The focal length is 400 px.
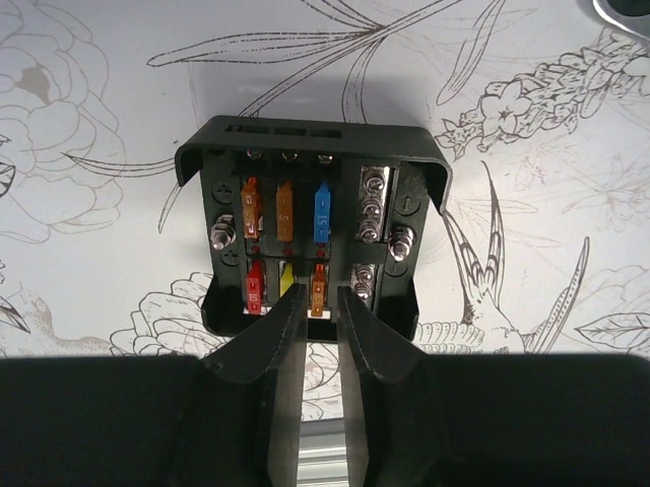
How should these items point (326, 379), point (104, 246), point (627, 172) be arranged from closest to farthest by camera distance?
point (627, 172), point (104, 246), point (326, 379)

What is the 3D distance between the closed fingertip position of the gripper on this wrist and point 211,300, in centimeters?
4.6

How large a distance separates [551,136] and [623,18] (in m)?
0.04

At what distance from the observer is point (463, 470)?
0.094 ft

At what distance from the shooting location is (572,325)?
201mm

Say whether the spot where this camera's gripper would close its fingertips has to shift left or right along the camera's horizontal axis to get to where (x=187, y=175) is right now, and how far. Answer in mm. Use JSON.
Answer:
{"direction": "left", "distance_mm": 40}

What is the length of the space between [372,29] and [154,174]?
0.334ft

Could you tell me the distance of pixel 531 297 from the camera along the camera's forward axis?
19.3cm

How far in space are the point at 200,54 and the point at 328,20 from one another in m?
0.05

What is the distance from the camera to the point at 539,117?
0.475 feet

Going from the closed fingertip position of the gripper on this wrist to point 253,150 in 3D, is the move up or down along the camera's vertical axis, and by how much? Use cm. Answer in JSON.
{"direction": "up", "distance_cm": 4.8}

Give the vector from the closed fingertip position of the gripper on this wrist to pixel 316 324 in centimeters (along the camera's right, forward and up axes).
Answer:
(0.2, 2.3, -1.6)

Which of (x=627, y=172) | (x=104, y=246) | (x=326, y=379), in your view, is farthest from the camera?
(x=326, y=379)

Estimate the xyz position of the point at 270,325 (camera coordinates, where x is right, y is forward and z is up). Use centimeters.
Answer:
(-1.4, 10.1, -2.0)

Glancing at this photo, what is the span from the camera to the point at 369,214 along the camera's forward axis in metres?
0.14

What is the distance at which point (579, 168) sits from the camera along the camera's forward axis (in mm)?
155

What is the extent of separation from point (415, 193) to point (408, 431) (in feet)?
0.39

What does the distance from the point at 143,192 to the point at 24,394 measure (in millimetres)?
151

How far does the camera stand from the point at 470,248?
178 mm

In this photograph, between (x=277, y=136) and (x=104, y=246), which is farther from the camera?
(x=104, y=246)

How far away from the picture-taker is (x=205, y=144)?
4.88 inches

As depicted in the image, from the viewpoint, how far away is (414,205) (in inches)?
5.82

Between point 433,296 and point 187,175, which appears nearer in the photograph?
point 187,175

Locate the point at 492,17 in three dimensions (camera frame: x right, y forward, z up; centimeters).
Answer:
(5.4, 12.8, 7.4)

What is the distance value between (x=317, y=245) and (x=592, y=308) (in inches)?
5.76

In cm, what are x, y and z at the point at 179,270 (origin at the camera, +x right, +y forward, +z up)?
(-7.1, 19.3, -1.2)

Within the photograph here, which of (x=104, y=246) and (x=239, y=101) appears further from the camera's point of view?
(x=104, y=246)
